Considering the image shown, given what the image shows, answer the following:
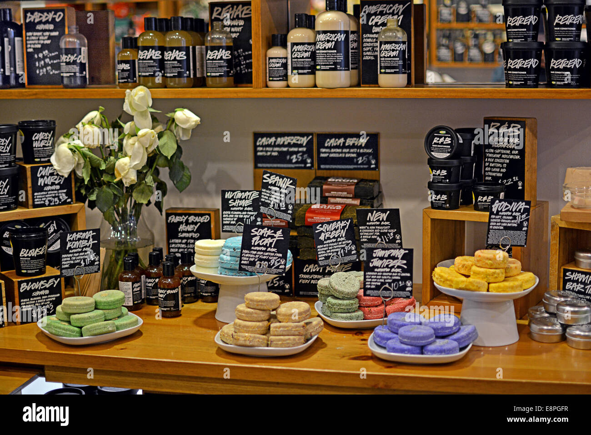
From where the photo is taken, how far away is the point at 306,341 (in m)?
2.11

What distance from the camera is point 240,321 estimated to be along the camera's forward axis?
6.76 feet

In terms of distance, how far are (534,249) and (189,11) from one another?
1691 millimetres

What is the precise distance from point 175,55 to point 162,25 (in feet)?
0.47

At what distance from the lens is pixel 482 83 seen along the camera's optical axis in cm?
257

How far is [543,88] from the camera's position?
2242mm

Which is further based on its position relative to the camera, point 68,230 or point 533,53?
point 68,230

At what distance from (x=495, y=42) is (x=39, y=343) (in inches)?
77.4

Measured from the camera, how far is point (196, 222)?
2.73 m

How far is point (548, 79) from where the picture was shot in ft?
7.24

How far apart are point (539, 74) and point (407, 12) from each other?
1.79 feet

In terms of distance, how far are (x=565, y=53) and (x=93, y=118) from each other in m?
1.72

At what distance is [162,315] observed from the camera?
8.04ft

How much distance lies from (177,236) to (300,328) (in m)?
0.91

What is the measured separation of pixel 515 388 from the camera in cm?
186

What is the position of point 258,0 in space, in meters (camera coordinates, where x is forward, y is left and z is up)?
(2.40, 0.13, 0.78)

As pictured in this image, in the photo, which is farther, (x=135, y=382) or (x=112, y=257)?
(x=112, y=257)

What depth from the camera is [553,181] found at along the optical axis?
2521 mm

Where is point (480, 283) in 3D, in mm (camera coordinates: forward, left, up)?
(2092, -581, -206)

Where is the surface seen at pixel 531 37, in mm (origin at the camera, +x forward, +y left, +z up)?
(2195, -778, 590)
